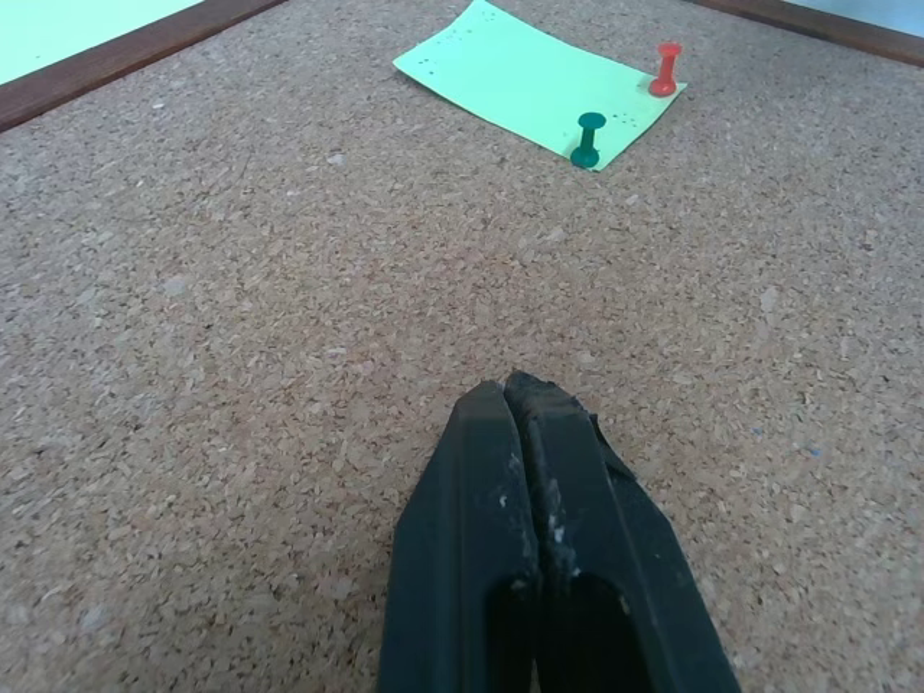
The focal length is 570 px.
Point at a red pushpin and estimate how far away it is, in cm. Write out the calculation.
Pixel: (661, 85)
Edges: (660, 95), (673, 42)
Apparent size = sqrt((673 - 660)^2 + (95 - 42)^2) = 55 px
Actual size: about 1.6 cm
Depth = focal length * actual size / apparent size = 570 * 1.6 / 55 = 16.6 cm
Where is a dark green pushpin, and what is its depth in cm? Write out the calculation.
Pixel: (585, 158)
Edges: (583, 166), (592, 113)
Apparent size = sqrt((592 - 583)^2 + (166 - 113)^2) = 54 px
Actual size: about 1.5 cm
Depth = focal length * actual size / apparent size = 570 * 1.5 / 54 = 15.8 cm
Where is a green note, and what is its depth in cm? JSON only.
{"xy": [495, 65], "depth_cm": 18.0}
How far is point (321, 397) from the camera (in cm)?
10.6
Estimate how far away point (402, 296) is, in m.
0.122
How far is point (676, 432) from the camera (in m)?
0.105
